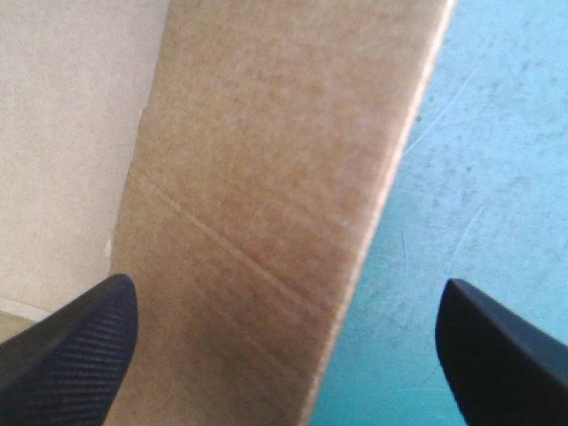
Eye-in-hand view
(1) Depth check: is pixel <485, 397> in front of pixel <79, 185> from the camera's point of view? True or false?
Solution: true
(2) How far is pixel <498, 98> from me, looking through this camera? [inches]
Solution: 7.4 in
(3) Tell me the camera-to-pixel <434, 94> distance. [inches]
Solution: 7.5 in
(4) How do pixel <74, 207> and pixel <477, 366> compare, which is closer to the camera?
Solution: pixel <477, 366>
